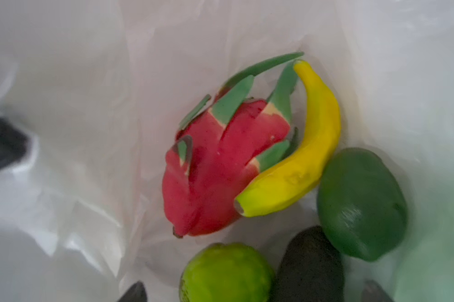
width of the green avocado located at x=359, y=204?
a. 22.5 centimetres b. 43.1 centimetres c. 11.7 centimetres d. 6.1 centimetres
d
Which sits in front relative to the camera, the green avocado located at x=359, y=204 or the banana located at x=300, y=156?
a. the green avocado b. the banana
a
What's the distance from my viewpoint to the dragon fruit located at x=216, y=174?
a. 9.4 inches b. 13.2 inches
a
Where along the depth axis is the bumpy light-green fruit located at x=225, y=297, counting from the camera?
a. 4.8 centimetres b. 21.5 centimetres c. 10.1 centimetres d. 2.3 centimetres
b
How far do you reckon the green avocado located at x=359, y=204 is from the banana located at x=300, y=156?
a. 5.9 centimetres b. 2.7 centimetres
a
